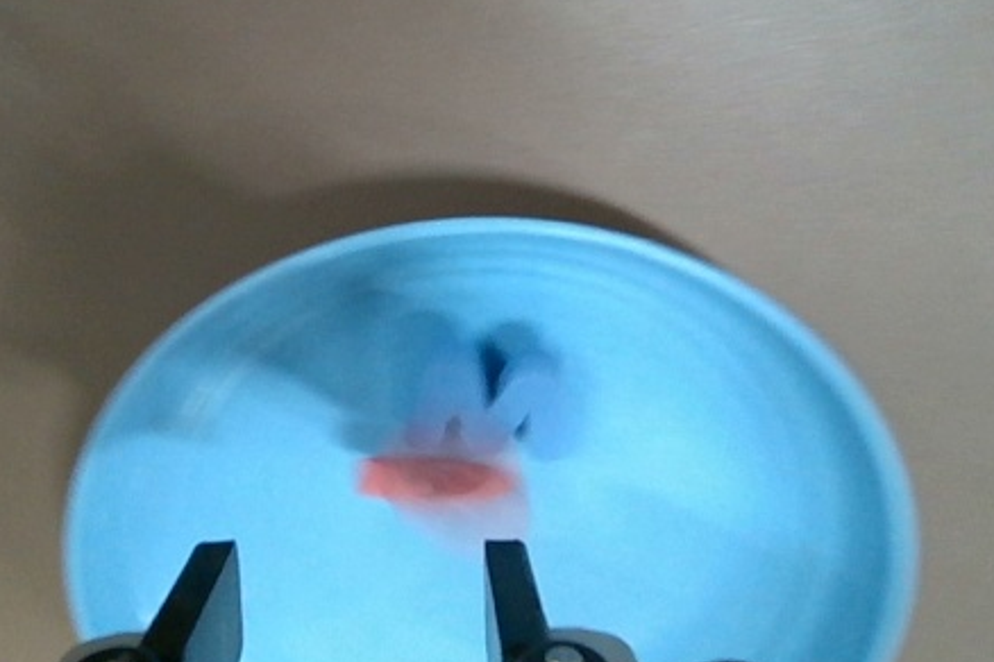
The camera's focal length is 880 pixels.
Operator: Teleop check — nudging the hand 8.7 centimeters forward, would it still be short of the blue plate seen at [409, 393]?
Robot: No.
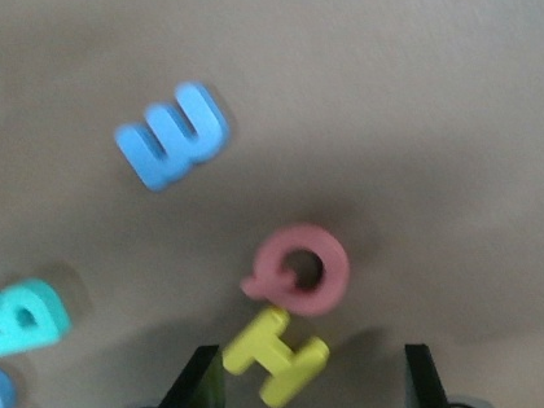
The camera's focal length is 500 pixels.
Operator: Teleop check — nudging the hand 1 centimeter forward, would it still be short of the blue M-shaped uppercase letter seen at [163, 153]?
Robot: Yes.
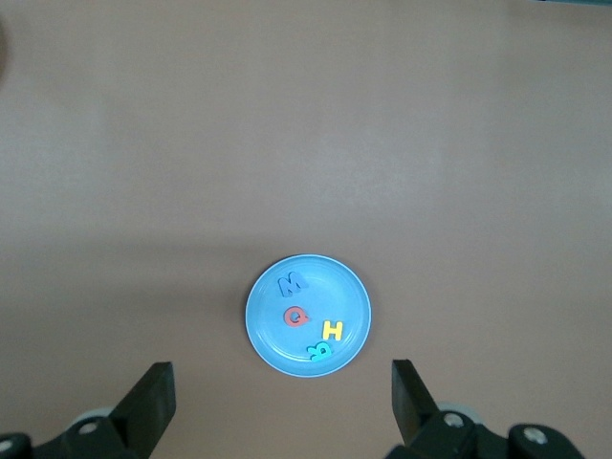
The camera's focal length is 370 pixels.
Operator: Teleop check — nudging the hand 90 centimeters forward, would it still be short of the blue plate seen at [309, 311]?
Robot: No.
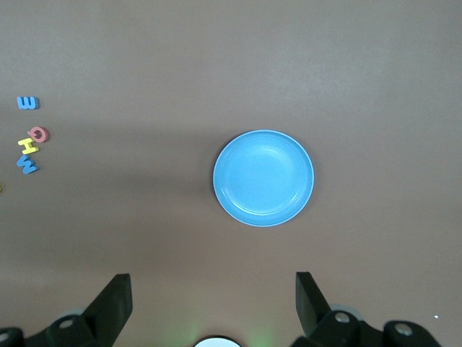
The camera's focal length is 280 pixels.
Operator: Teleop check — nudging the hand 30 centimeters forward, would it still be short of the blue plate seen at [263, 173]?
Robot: Yes.
